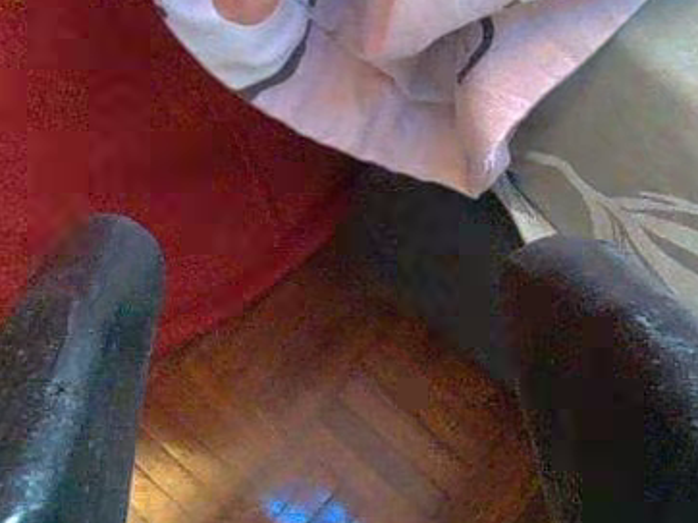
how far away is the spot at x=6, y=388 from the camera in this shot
6.3 centimeters
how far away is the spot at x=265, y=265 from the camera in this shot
62.0 centimeters
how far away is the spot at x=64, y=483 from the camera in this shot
6.0 centimeters
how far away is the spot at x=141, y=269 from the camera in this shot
9.1 centimeters
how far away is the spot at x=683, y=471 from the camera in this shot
6.7 centimeters
